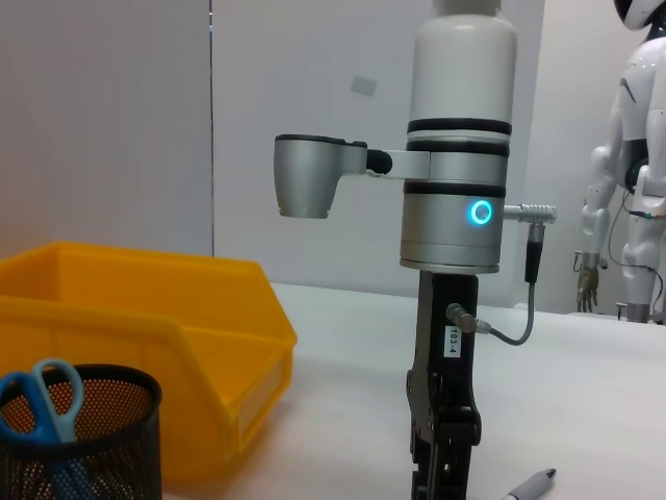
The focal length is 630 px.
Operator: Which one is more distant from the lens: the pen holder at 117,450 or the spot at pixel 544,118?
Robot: spot at pixel 544,118
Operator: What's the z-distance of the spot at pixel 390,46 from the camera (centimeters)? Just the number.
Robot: 76.1
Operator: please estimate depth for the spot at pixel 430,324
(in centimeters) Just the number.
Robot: 34.5
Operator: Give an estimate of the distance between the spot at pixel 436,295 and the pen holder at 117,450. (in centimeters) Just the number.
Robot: 17.6
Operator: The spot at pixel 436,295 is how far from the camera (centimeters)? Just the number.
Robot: 34.3
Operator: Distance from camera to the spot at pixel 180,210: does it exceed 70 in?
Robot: no
